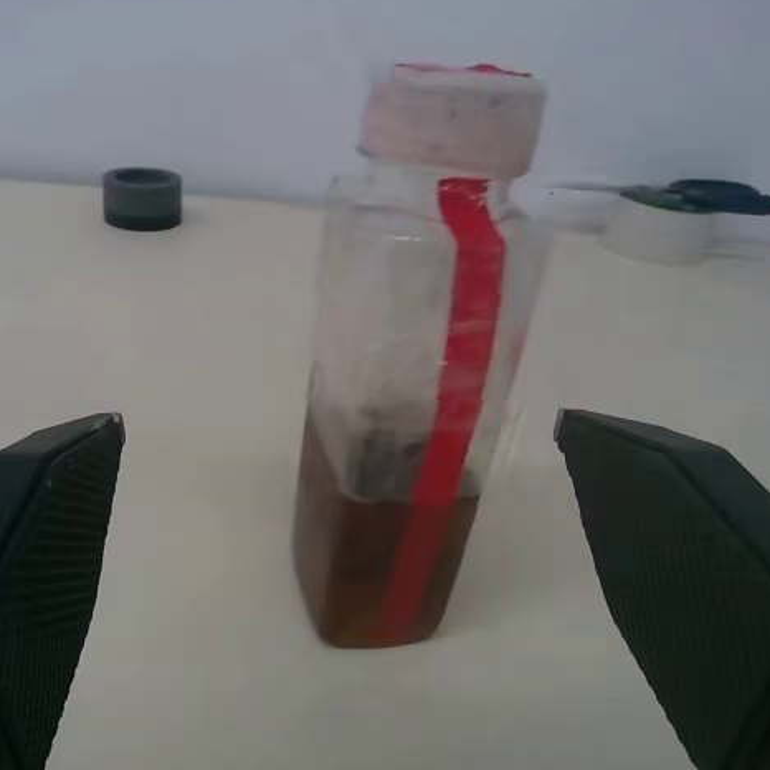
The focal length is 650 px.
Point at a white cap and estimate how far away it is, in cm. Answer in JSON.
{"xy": [456, 118], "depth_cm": 13.1}
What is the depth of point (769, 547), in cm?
6.2
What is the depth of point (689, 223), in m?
0.539
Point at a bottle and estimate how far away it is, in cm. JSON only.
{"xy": [430, 265], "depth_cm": 13.7}
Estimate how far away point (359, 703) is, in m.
0.183
